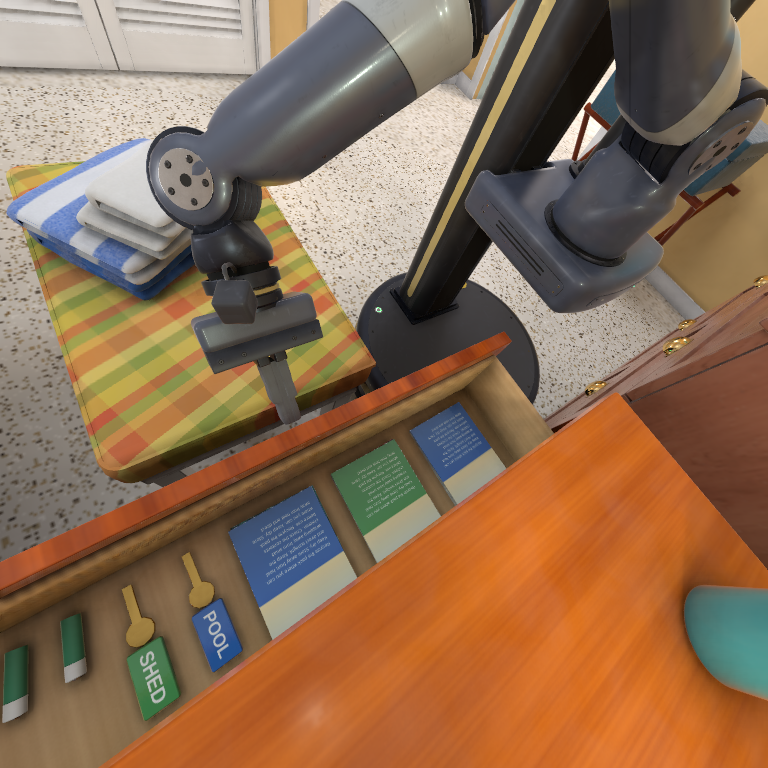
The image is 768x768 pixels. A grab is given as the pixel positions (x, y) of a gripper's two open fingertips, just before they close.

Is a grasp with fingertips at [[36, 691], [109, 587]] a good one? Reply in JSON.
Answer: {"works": false, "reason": "blocked"}

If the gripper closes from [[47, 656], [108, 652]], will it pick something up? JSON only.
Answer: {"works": true}

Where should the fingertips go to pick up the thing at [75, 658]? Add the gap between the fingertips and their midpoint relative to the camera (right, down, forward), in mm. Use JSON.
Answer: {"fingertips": [[51, 657], [101, 635]], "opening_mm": 36, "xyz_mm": [-278, 238, 299]}

